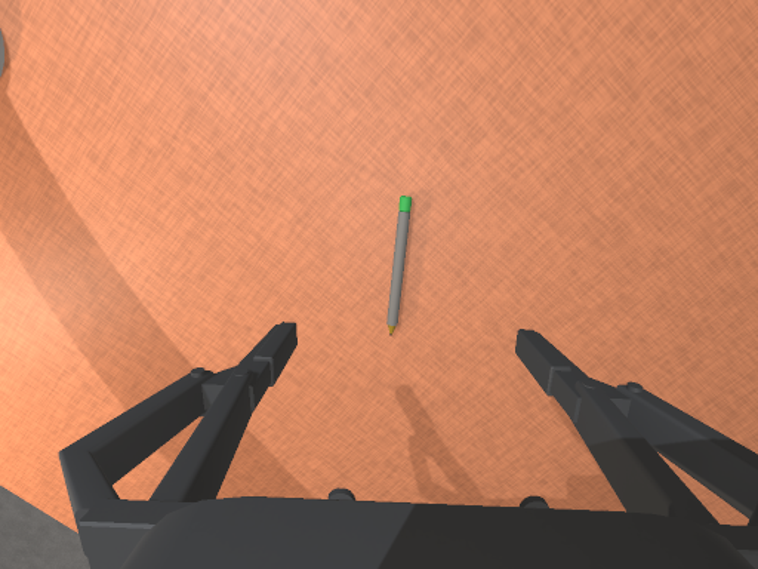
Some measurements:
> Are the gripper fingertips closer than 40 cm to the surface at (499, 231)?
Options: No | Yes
Yes
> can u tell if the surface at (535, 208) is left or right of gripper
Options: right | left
right
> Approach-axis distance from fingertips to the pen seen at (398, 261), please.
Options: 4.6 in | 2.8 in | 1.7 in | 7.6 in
4.6 in
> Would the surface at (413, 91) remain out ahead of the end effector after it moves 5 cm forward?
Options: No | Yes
Yes
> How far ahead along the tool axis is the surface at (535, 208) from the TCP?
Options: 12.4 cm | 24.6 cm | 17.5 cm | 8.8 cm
12.4 cm
